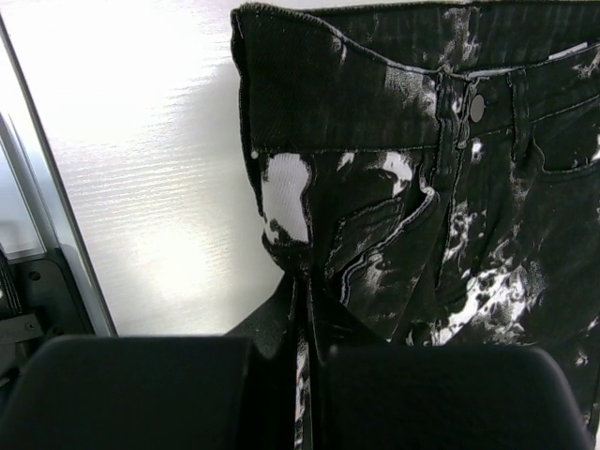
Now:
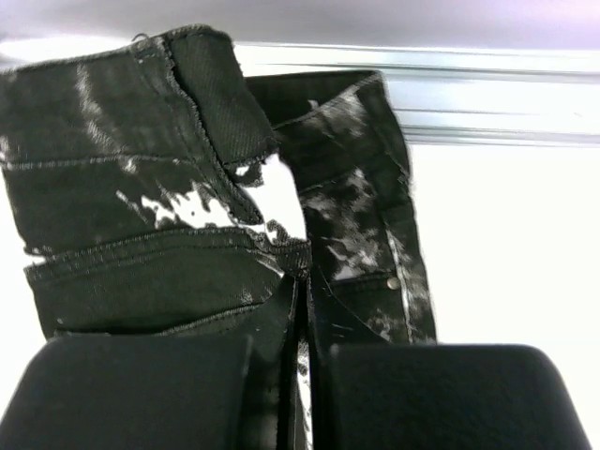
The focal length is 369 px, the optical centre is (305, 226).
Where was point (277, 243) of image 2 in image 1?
moved
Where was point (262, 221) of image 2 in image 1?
moved
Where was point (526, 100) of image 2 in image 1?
out of view
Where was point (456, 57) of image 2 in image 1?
out of view
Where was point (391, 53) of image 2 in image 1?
out of view
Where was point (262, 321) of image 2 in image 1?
on the gripper
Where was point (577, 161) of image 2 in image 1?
out of view
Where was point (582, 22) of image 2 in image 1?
out of view
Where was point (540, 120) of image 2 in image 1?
out of view
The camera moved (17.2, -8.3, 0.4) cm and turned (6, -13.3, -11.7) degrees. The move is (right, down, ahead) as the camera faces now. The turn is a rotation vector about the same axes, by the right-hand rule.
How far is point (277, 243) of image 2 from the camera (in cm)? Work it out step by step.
Match in image 1: it moved, so can't triangulate
Depth: about 12.8 cm
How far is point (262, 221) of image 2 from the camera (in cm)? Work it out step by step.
Match in image 1: it moved, so can't triangulate
Depth: about 13.0 cm
